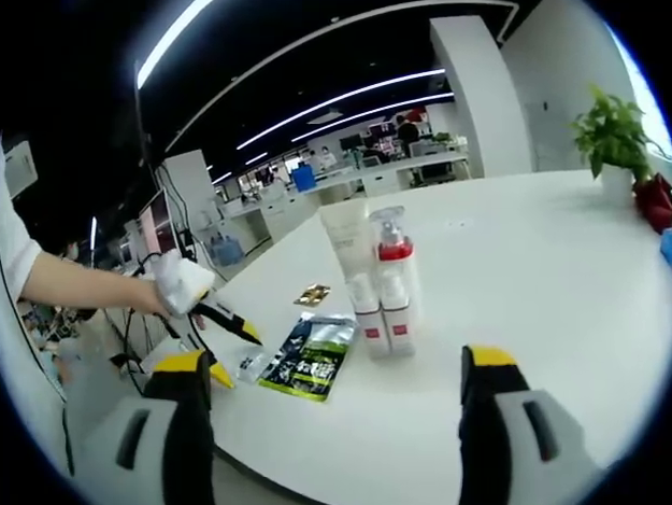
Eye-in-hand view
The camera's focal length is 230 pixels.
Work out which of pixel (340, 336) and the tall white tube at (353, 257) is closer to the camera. the tall white tube at (353, 257)
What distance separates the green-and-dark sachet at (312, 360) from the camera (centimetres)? 28.6 cm
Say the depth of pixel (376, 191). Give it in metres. 2.358 m
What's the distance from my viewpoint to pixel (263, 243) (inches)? 153.3 in
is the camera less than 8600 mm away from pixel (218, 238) yep
